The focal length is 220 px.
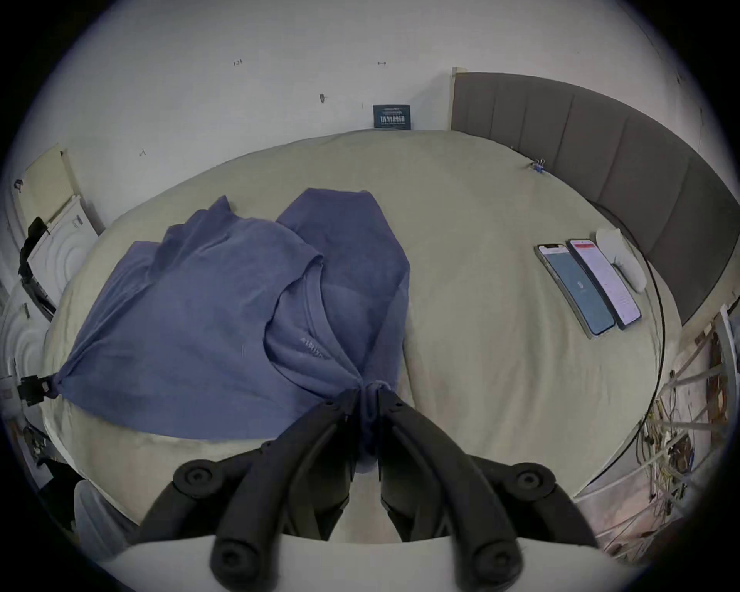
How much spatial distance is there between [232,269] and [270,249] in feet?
0.155

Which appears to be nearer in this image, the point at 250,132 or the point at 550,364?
the point at 550,364

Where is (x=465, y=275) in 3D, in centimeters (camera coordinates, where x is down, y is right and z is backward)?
(-2.1, 9.8, -21.0)

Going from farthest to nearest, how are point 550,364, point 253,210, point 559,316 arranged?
point 253,210 > point 559,316 > point 550,364

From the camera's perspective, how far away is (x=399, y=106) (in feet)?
2.464

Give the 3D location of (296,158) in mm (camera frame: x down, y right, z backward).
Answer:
(-375, -200, -501)

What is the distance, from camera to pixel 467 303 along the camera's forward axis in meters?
0.189

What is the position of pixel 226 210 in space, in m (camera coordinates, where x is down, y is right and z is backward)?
(-0.139, -0.233, -0.288)

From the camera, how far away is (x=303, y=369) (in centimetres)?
14.8

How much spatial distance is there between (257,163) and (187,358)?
65.2 cm

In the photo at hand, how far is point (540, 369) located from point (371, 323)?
154mm

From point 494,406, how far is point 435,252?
16.4 cm

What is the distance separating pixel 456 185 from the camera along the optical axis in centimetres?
33.0

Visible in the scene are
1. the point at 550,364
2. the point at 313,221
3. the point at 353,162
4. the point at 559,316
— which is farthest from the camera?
the point at 353,162

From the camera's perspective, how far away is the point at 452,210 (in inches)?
11.08

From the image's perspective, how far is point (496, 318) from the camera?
0.177m

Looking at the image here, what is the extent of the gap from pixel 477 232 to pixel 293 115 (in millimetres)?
960

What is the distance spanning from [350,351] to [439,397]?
7.4 centimetres

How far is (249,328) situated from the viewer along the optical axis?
17.1 centimetres

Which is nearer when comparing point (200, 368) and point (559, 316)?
point (200, 368)

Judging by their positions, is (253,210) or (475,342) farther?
(253,210)

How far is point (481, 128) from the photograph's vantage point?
57.9cm

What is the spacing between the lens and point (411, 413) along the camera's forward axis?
81 mm
